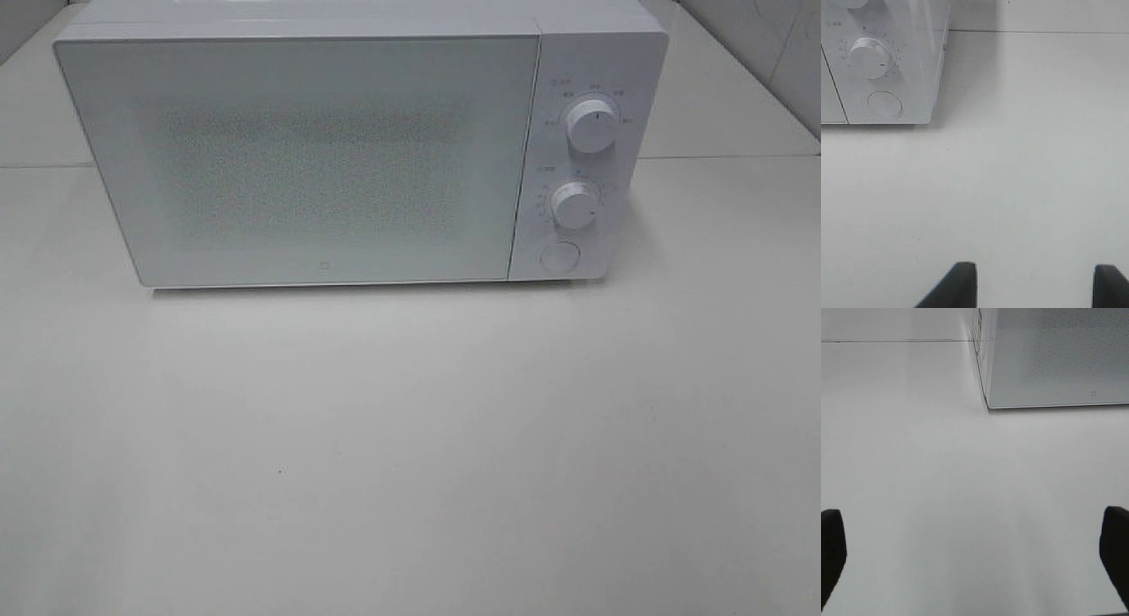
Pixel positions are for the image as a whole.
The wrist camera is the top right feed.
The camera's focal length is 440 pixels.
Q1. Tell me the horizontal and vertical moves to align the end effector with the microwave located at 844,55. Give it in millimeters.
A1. 185 mm left and 30 mm up

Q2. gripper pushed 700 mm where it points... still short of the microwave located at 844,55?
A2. No

